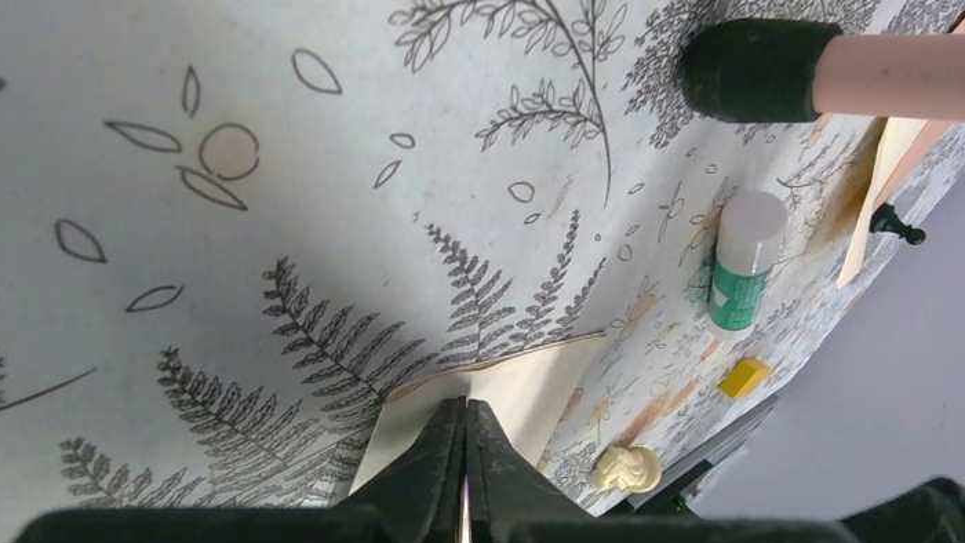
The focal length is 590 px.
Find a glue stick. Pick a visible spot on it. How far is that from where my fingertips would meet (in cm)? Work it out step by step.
Where the fingertips would meet: pixel (462, 411), depth ≈ 14.9 cm
Glue stick: pixel (754, 217), depth ≈ 18.9 cm
Forward = object depth − fingertip depth = 18.9 − 14.9 = 4.0 cm
Right of the fingertips ≈ 9.3 cm
Down from the fingertips ≈ -5.7 cm
Total distance = √(forward² + right² + down²) = √(4.0² + 9.3² + (-5.7)²) = 11.6 cm
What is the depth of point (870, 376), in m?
0.686
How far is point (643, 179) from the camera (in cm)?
14.5
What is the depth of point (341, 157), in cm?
8.2
